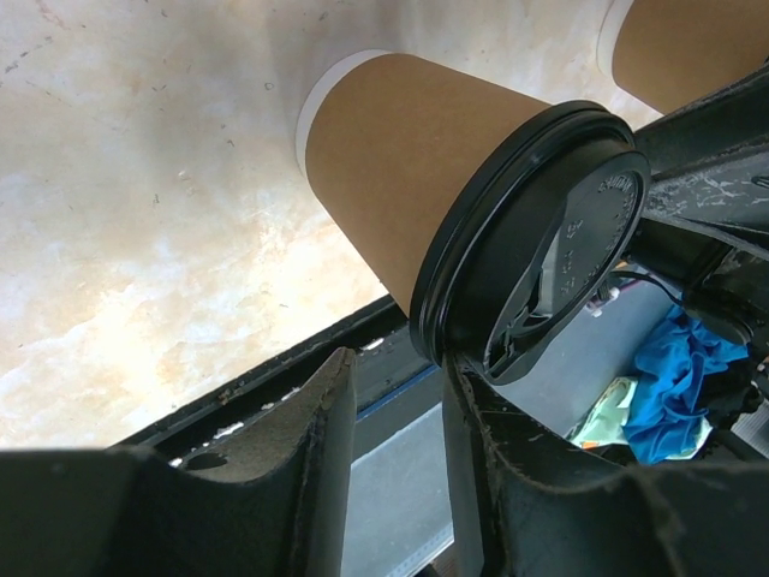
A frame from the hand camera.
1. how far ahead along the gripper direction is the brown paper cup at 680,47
~15.5 cm
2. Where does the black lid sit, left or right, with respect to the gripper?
Right
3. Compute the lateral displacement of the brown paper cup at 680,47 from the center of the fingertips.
Right: 12.9 cm
